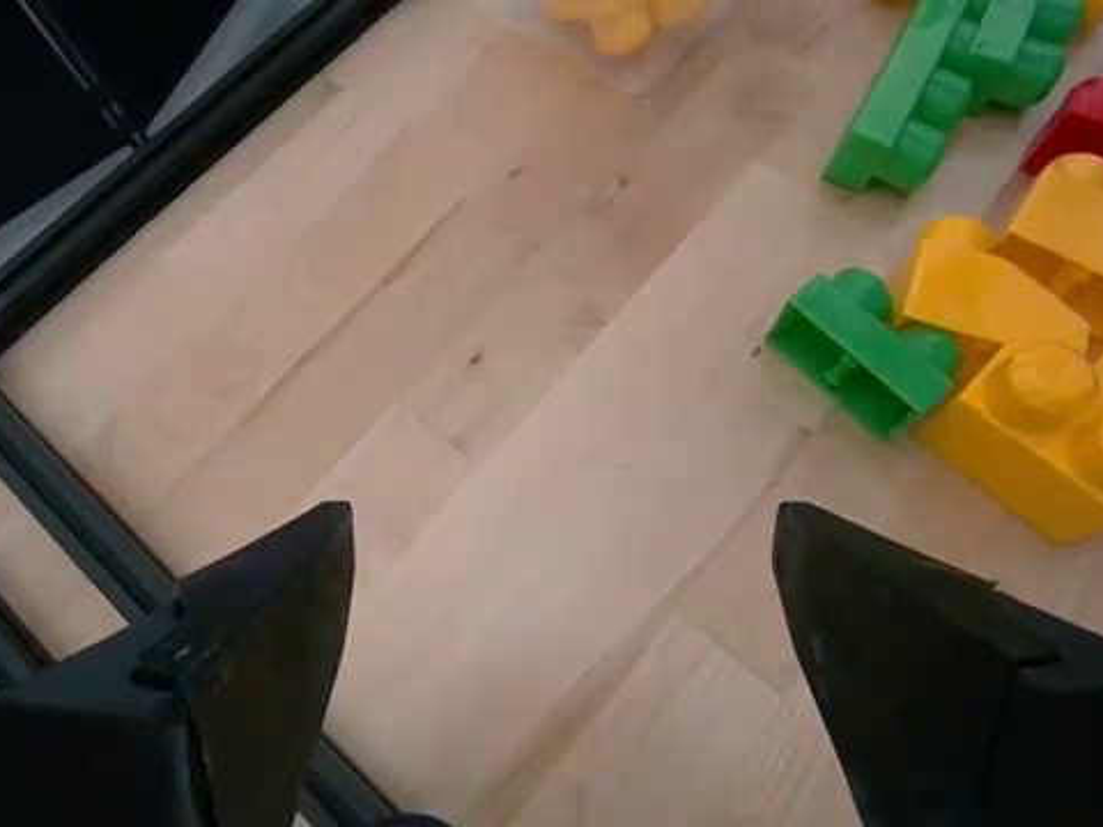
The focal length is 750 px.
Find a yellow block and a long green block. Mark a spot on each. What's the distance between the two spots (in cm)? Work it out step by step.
Yellow block: pixel (1071, 449), depth ≈ 24.7 cm
Long green block: pixel (883, 368), depth ≈ 27.1 cm
Difference across the image ≈ 5.8 cm
Depth difference = 27.1 - 24.7 = 2.4 cm
Distance = √(difference across the image² + depth difference²) = √(5.8² + 2.4²) = 6.3 cm
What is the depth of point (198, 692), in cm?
6.4
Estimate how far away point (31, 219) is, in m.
1.411
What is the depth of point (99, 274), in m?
0.357
